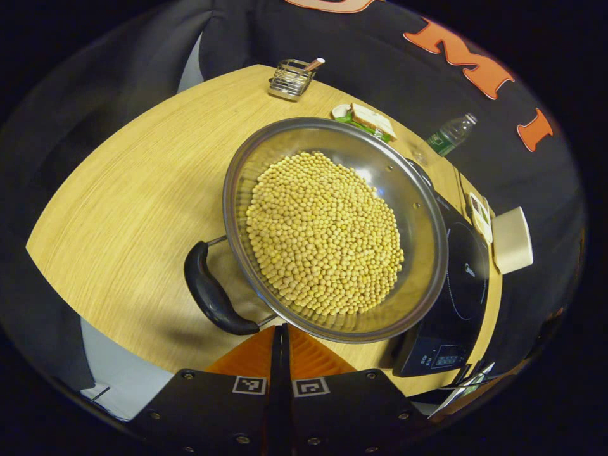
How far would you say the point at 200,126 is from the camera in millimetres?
230

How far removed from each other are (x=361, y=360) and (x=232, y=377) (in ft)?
0.647

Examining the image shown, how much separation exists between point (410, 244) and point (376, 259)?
0.209ft

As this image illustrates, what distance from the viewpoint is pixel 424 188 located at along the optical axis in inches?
9.43

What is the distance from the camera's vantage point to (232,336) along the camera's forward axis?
0.500ft

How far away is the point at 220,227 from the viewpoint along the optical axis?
0.191 meters

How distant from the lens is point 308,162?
23.2cm

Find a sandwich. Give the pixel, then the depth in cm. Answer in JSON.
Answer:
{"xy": [370, 120], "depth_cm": 33.7}

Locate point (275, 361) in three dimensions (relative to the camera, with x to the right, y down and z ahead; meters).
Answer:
(-0.012, 0.079, 0.083)

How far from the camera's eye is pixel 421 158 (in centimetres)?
40.5

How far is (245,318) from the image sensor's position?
6.53 inches

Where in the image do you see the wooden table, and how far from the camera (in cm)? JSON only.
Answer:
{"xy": [126, 190], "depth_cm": 15.8}

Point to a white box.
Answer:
(513,241)

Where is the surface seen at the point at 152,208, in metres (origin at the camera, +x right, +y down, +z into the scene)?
(-0.156, -0.025, 0.167)

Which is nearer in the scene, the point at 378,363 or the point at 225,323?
the point at 225,323

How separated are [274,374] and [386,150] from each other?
28.5cm

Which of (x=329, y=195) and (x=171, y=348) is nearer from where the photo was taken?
(x=171, y=348)

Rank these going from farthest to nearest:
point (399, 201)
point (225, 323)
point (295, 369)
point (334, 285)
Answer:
point (399, 201), point (334, 285), point (225, 323), point (295, 369)

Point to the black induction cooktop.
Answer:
[466, 288]

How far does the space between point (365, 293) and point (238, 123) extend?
31.1 centimetres

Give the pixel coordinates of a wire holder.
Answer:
(292,79)

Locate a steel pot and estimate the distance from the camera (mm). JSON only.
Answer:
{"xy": [418, 209], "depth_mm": 246}

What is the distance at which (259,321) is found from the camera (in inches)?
6.60
